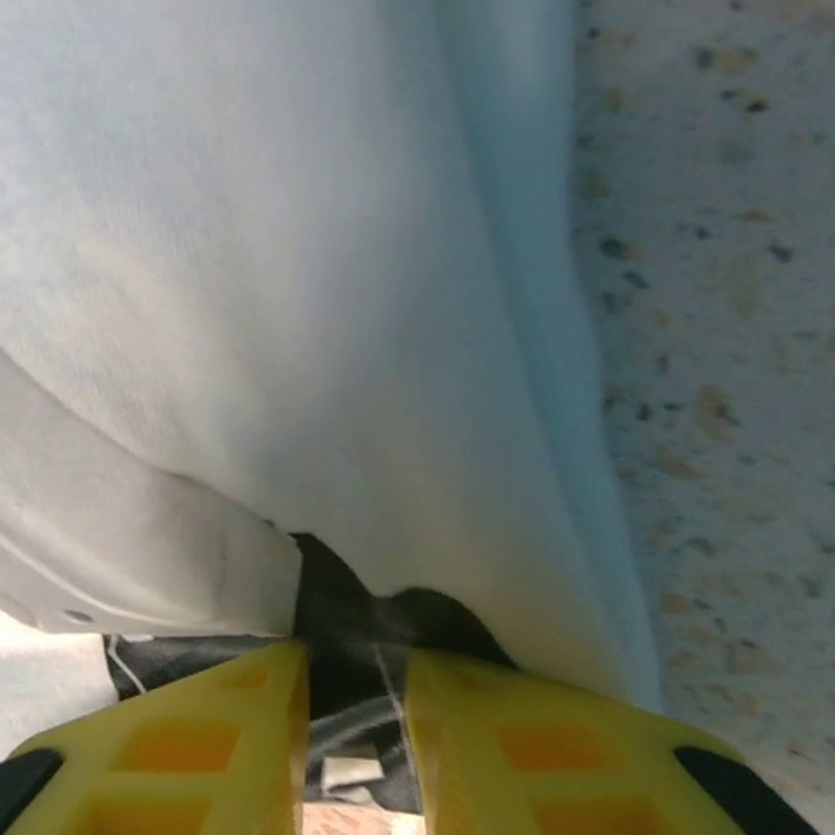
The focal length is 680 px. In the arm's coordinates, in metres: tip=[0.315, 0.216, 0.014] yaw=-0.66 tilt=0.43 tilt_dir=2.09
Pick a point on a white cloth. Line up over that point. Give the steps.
White cloth: pixel (230, 261)
Where the gripper would land: (364, 677)
Gap right in the image: about -0.014 m
Gap up in the image: about 0.055 m
Image right, in the arm's axes = (cos(yaw), sin(yaw)) = (cos(-0.66), sin(-0.66)) = (0.790, -0.613)
Image up, in the arm's axes = (-sin(yaw), cos(yaw)) = (0.613, 0.790)
Move = gap right * image right + gap up * image up = -0.014 * (0.790, -0.613) + 0.055 * (0.613, 0.790) = (0.023, 0.052) m
Target = tip + move = (0.315, 0.216) + (0.023, 0.052) = (0.338, 0.268) m
Length of the move = sqrt(0.023^2 + 0.052^2) = 0.057 m
Already lined up (within 0.02 m)? 0.057 >= 0.02, so no
